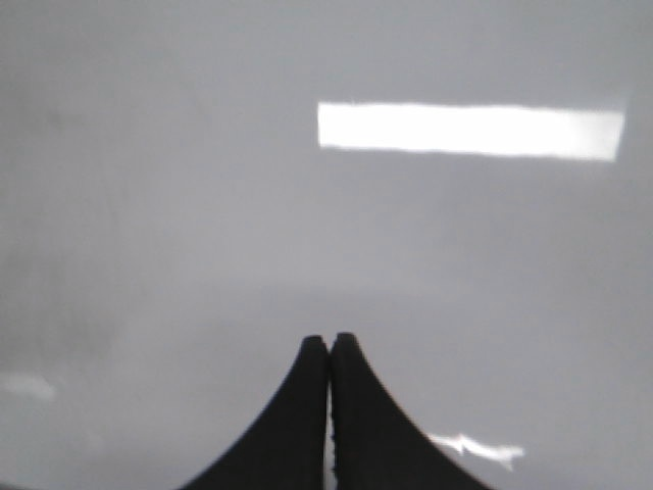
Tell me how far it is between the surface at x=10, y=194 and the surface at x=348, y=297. ~15.3 cm
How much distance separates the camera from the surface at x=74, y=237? It's about 20.8 cm away.
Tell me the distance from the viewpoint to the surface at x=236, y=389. I'd say 18.4 cm.
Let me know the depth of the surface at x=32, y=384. Approximately 19.3 cm.
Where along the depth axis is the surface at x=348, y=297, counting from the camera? It's 18.8 cm away.
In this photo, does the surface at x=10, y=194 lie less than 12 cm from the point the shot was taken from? No.
